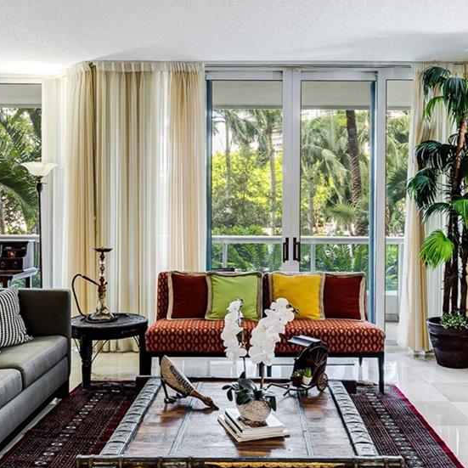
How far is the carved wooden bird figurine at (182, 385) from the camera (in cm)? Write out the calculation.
Opposite edges: (160, 356), (216, 409)
Actual size: about 35.9 cm
Size in the image = sqrt((216 - 160)^2 + (409 - 356)^2) = 77 px
Focal length: about 720 px
Distance = focal length * actual size / size in the image = 720 * 35.9 / 77 = 335.7 cm
